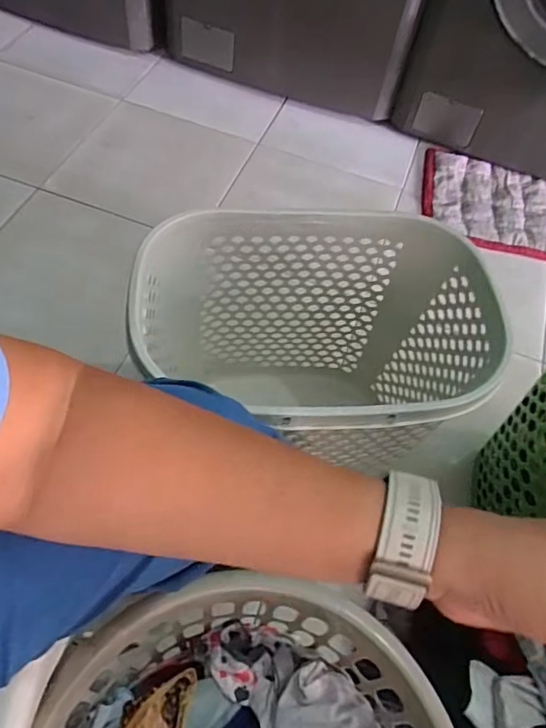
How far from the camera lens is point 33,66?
1.501 metres

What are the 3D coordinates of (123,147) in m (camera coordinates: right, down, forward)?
(-0.398, -0.576, 1.433)

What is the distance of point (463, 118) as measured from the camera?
4.710ft

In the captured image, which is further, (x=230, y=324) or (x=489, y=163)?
(x=489, y=163)

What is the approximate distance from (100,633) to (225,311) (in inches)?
20.42

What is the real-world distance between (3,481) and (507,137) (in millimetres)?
1525

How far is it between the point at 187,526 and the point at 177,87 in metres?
1.496

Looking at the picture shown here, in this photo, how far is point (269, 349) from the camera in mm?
982

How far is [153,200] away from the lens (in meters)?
1.234

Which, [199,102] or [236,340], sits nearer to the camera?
[236,340]

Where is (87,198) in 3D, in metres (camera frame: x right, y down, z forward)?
(-0.435, -0.387, 1.261)

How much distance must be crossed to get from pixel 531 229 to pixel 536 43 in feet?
1.379

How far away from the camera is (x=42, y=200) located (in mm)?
1252

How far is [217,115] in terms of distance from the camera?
1.469 metres

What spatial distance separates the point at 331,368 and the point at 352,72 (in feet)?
3.452

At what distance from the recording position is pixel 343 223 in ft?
2.451

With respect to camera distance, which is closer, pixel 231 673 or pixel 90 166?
pixel 231 673

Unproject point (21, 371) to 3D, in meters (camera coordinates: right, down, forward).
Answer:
(-0.131, 0.004, 0.282)

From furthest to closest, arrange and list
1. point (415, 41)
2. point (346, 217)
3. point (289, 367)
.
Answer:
point (415, 41) > point (289, 367) > point (346, 217)

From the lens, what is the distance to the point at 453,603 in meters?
0.269

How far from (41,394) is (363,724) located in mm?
483

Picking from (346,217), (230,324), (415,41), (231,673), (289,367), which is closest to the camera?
(231,673)

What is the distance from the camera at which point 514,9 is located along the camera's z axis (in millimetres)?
1222
